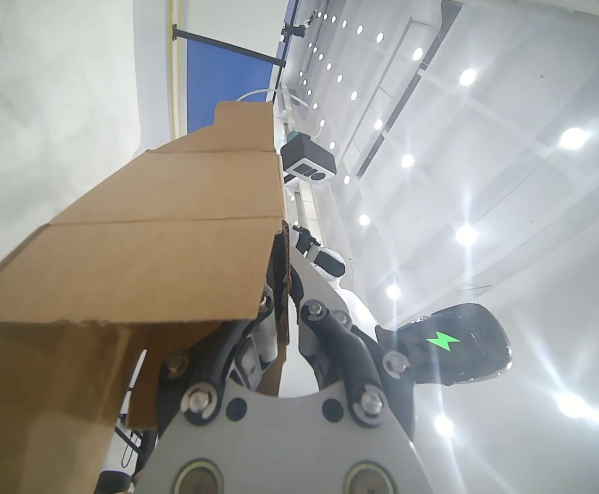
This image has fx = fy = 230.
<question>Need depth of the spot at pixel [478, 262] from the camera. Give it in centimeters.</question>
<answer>Estimated at 402.0 centimeters.</answer>
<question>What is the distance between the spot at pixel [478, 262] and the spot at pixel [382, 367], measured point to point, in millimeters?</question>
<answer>approx 5045 millimeters</answer>
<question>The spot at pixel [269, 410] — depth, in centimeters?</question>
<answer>Roughly 5.7 centimeters.</answer>
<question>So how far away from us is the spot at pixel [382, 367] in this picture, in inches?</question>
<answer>Approximately 2.8 inches.</answer>
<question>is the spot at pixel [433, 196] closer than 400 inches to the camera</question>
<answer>yes</answer>
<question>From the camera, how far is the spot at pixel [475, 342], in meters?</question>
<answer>0.468 meters or so.</answer>
